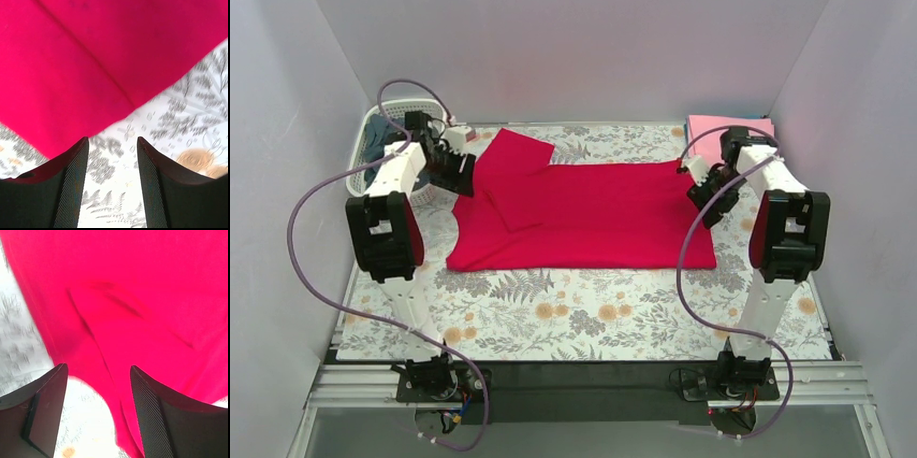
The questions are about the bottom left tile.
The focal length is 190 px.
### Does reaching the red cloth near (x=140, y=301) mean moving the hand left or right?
Right

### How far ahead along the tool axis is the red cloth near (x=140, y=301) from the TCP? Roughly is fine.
0.09 metres

